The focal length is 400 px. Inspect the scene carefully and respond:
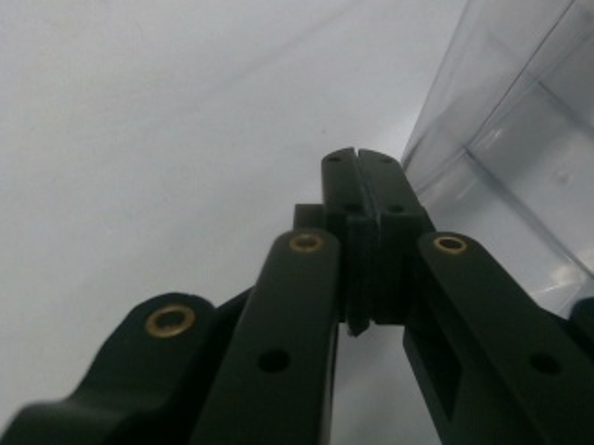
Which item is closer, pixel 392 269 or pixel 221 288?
pixel 392 269

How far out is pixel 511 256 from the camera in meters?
0.121

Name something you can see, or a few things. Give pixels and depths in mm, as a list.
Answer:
- box wall (576, 139): 135 mm

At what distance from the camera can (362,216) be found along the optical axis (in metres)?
0.085

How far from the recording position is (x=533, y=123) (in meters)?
0.137

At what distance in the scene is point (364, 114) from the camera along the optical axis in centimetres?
13.9

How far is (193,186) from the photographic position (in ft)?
0.430

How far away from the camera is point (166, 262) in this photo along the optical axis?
0.405 feet

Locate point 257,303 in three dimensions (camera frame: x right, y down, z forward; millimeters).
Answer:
(-6, 13, 64)

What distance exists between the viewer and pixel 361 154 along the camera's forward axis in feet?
0.372

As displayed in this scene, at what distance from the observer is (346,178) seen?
100mm

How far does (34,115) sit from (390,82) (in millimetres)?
124

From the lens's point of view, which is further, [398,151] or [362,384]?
[398,151]

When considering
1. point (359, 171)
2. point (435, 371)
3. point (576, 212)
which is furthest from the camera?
point (576, 212)

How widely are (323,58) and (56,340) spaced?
12.5cm

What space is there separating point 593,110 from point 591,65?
2.2 centimetres

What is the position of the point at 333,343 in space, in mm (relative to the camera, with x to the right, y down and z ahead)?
(6, 19, 62)
